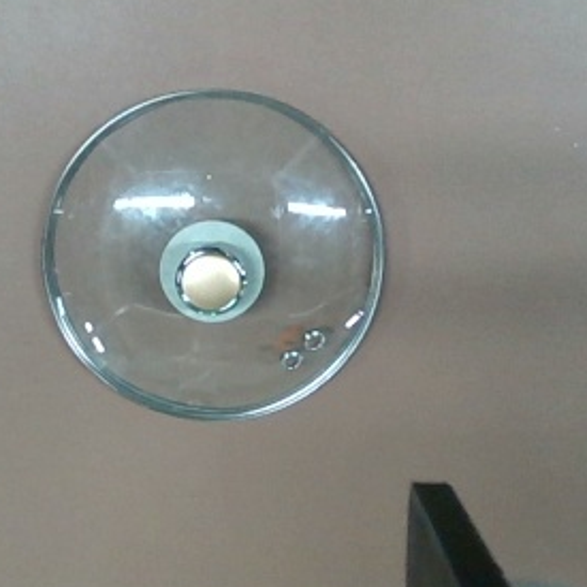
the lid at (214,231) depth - 0.551 m
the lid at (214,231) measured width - 0.242 m
